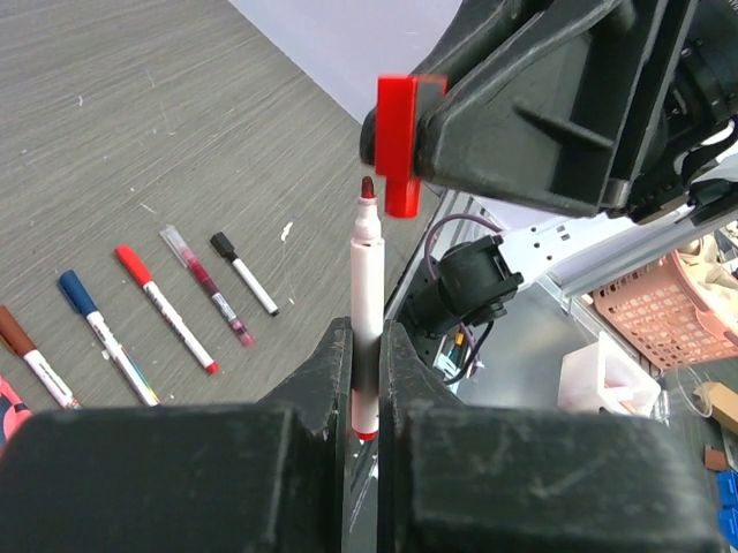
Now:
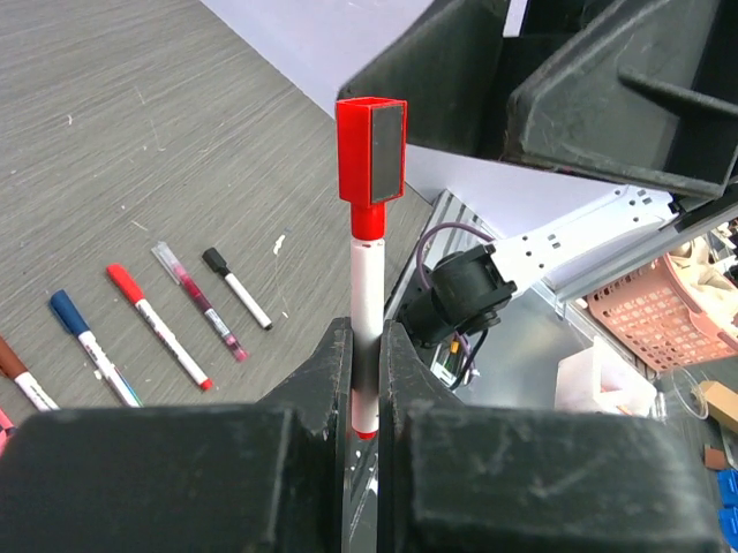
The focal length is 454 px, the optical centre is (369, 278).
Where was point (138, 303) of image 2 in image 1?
[146, 285]
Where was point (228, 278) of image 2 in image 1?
[236, 263]
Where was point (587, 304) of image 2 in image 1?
[593, 300]
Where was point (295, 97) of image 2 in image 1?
[305, 84]
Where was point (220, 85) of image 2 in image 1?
[231, 71]
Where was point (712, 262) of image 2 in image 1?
[719, 261]
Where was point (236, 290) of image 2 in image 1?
[244, 276]
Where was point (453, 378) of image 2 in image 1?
[457, 369]
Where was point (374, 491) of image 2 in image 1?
[375, 480]
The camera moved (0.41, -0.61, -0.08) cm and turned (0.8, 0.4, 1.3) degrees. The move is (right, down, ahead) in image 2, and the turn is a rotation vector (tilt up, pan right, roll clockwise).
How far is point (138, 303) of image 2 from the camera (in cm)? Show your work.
Same point in image 1: (146, 285)
Lens distortion: small
With the camera's turn undone = (146, 285) rotated by (-0.8, -0.4, -1.3) degrees = (142, 296)
Parallax in y = 296 − 303 = -7 px, too small to triangulate
Depth ≈ 40.2 cm
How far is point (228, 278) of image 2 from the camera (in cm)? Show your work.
Same point in image 1: (236, 263)
Lens distortion: small
With the camera's turn undone = (236, 263) rotated by (-0.8, -0.4, -1.3) degrees = (232, 272)
Parallax in y = 272 − 278 = -6 px, too small to triangulate
Depth ≈ 46.7 cm
